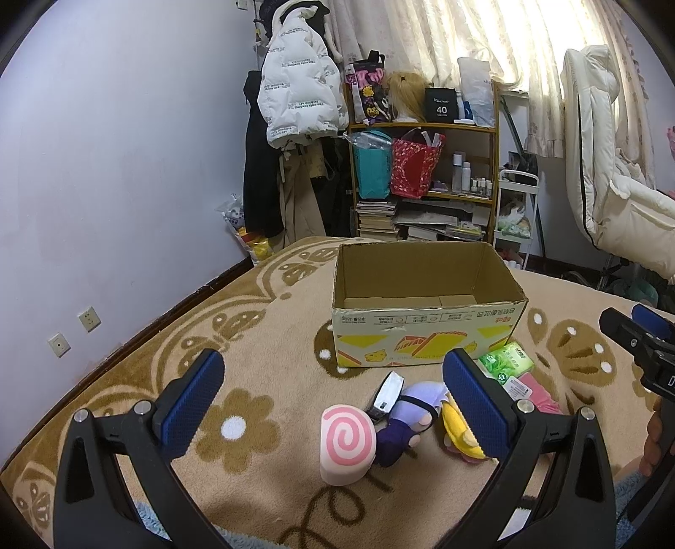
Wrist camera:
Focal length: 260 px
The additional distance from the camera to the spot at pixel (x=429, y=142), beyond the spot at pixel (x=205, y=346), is 20 in.
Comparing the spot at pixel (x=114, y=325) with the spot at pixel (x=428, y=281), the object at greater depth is the spot at pixel (x=114, y=325).
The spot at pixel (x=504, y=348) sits 12 in from the camera.
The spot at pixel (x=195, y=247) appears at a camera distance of 46 in.
